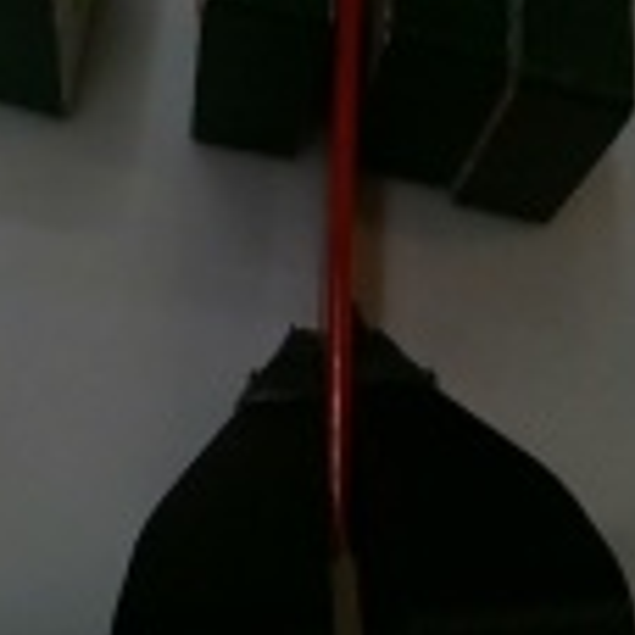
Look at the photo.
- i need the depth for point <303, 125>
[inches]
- 5.4 in from the camera.
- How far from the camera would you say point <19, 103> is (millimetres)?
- Around 139 mm.
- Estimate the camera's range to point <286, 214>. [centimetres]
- Roughly 14.4 cm from the viewpoint.
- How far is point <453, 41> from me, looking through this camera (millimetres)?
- Roughly 118 mm from the viewpoint.
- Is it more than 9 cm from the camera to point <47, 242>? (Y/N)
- Y
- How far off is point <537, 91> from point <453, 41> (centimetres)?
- Best guess: 1.3 cm.
